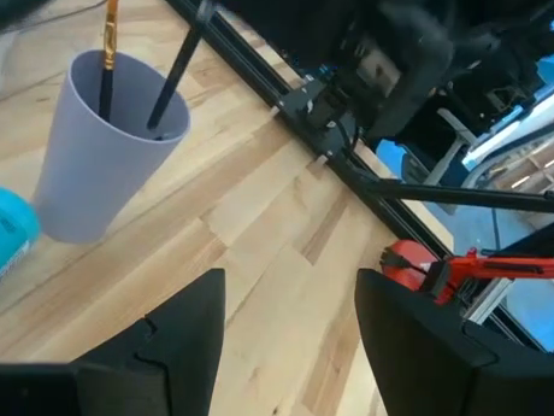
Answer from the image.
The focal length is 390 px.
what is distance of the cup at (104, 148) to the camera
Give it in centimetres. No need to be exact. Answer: 22 centimetres
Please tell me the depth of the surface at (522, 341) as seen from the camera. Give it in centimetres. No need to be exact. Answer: 66 centimetres
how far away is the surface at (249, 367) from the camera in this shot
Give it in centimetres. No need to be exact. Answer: 33 centimetres
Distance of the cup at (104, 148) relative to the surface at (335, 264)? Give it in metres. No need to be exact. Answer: 0.34 metres
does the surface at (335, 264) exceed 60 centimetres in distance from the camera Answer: no
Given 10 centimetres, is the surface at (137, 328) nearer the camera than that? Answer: yes
